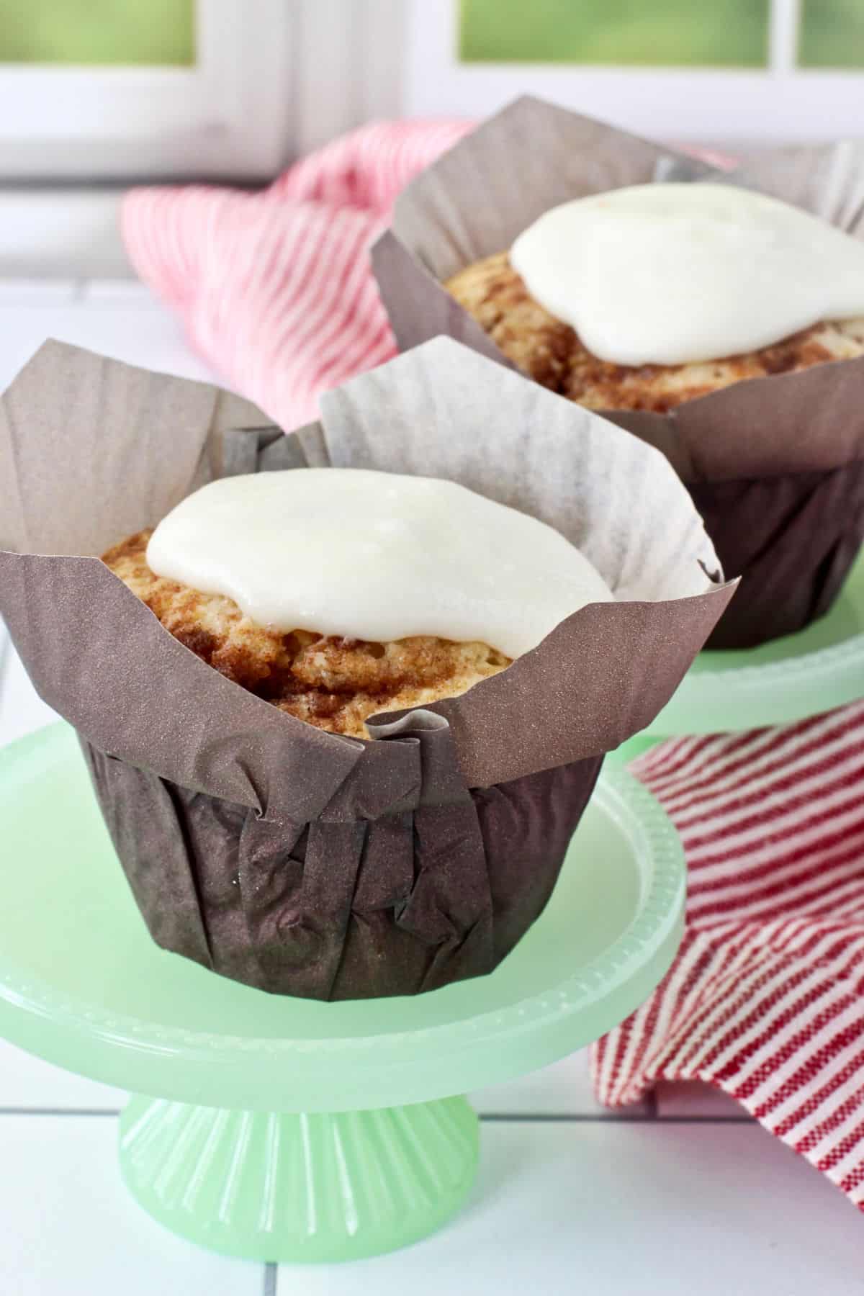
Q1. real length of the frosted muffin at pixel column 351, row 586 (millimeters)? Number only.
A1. 70

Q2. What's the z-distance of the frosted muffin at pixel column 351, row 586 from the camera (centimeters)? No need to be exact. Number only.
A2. 36

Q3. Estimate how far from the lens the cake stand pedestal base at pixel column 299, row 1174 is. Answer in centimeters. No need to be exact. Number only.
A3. 39

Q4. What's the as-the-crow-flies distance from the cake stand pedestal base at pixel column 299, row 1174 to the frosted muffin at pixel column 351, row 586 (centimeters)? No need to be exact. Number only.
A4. 9

